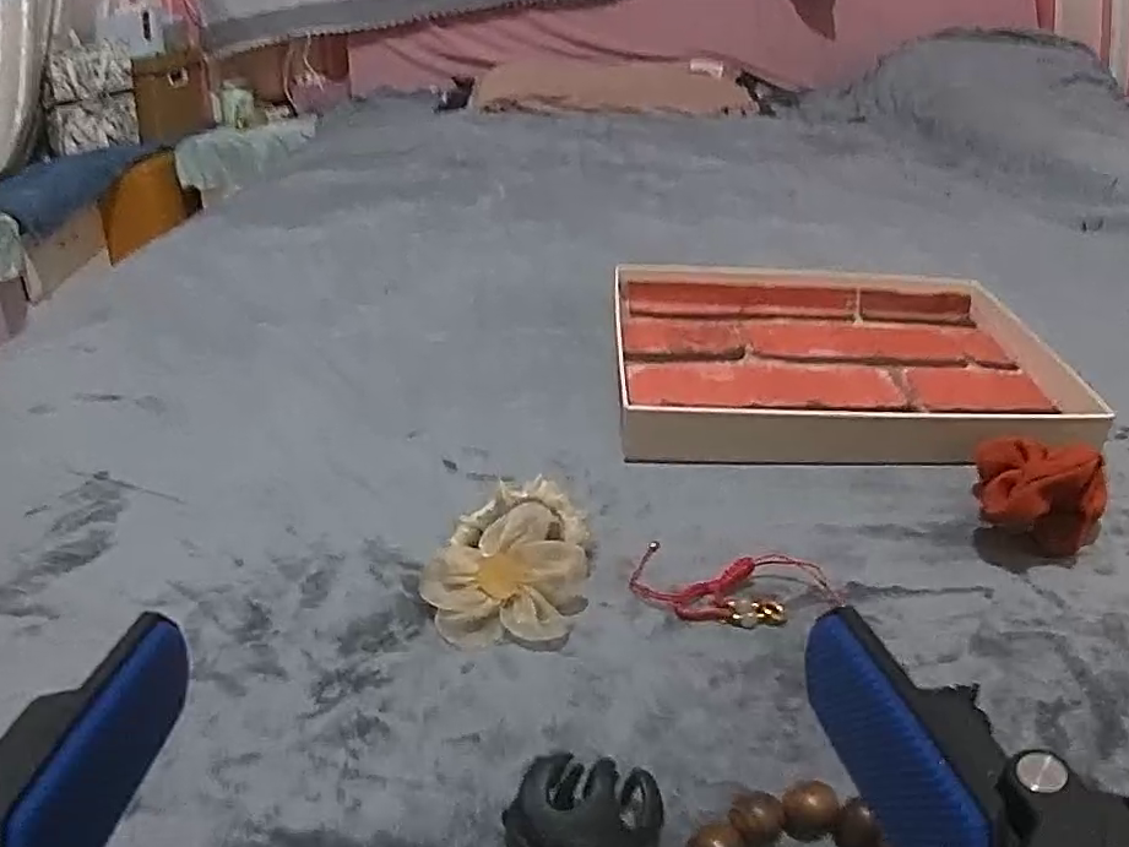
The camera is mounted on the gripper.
Operator: With the gripper camera fixed, should the brick-patterned tray at pixel (738, 364) be shifted right or left to centre it horizontally?
Robot: left
Operator: Relative to where the brick-patterned tray at pixel (738, 364) is, is the cream flower clip at pixel (514, 563) closer to the lens or farther from it?
Robot: closer
Operator: If the brick-patterned tray at pixel (738, 364) stays put, which way does the cream flower clip at pixel (514, 563) go to reach it, right or left?
Robot: right
Operator: Does the width of the cream flower clip at pixel (514, 563) exceed 10 centimeters? Return a boolean.
Robot: false
Operator: If the cream flower clip at pixel (514, 563) were slid to the brick-patterned tray at pixel (738, 364), which way would it move in the image, down or up?
Robot: up
